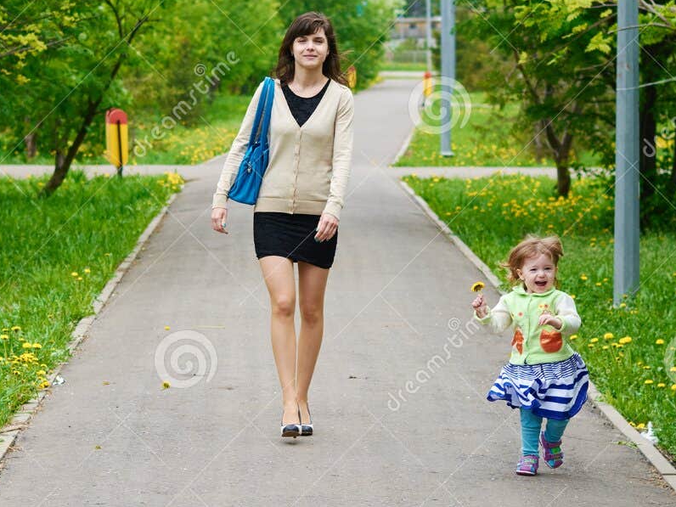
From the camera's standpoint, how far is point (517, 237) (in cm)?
1648

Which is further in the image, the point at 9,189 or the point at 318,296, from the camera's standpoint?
the point at 9,189

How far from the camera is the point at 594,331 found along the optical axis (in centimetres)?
1052

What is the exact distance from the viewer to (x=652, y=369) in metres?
9.15

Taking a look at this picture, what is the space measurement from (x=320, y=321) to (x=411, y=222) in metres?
10.6

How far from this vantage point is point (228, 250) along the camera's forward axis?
15.0 metres

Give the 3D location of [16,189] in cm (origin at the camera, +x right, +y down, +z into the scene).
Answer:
(-491, -97, 2170)

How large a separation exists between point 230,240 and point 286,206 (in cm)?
865

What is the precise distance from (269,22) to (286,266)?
40.8 metres

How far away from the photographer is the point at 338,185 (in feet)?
23.2

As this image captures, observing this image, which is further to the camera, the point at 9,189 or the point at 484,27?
the point at 9,189

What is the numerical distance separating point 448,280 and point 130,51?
8.37 m

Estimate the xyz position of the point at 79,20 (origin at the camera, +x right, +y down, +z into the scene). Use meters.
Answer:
(-2.74, -2.46, 15.03)

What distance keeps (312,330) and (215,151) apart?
2613 centimetres

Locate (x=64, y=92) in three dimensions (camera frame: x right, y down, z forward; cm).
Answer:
(-357, -210, 1850)

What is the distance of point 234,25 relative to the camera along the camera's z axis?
129ft

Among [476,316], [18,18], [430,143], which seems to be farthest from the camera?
[430,143]

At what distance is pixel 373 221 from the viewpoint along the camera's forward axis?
1803cm

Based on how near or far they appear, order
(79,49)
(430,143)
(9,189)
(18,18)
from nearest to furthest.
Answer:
(18,18)
(79,49)
(9,189)
(430,143)

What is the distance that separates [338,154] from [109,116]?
1490 centimetres

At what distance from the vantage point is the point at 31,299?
36.4 feet

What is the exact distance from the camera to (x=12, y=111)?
18.1m
